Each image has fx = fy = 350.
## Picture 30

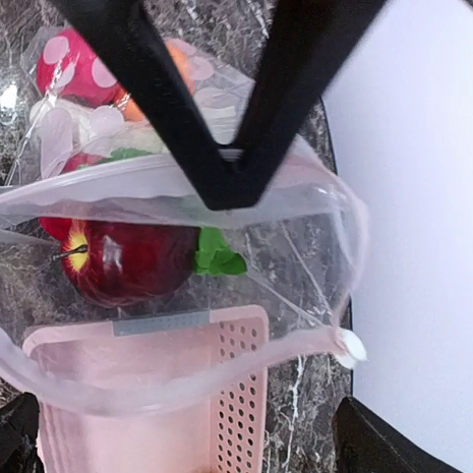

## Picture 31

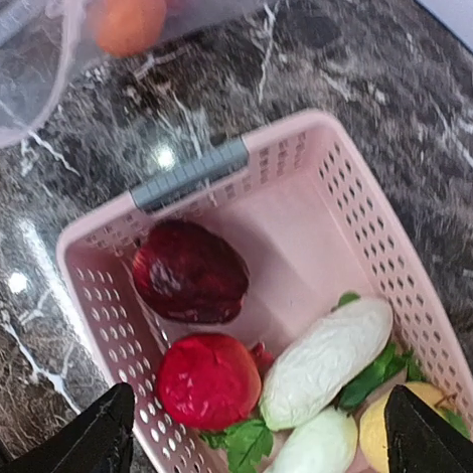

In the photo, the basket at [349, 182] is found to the right of the gripper.
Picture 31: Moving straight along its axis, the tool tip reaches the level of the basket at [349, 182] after 16.6cm.
